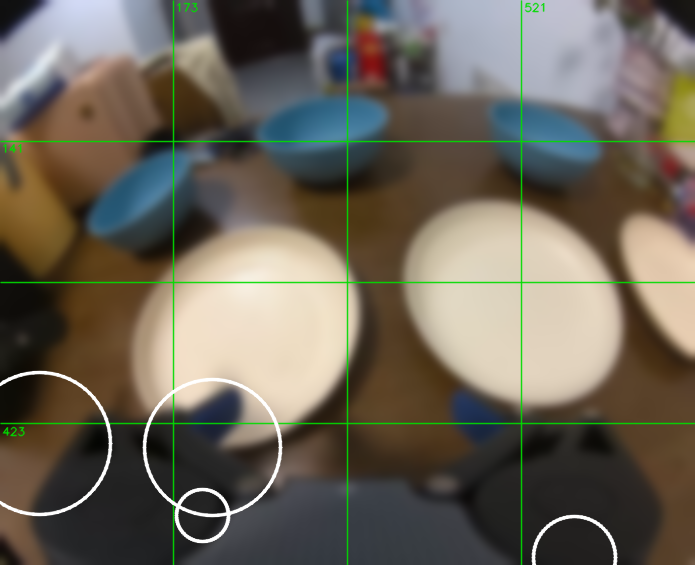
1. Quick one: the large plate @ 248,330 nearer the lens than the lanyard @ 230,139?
Yes
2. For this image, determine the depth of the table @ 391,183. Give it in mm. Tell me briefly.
349 mm.
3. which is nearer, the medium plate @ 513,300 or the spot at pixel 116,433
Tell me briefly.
The spot at pixel 116,433 is in front.
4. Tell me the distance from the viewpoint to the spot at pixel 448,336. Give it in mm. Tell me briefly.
Approximately 237 mm.
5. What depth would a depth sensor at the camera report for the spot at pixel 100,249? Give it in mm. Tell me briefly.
The spot at pixel 100,249 sits about 368 mm away.
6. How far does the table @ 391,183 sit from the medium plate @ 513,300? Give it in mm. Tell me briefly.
approx 194 mm
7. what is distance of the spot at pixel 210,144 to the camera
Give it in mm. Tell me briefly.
Depth: 434 mm.
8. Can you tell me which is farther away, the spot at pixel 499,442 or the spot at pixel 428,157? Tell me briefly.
Probably the spot at pixel 428,157.
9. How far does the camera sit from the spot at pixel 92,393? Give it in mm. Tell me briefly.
248 mm from the camera.
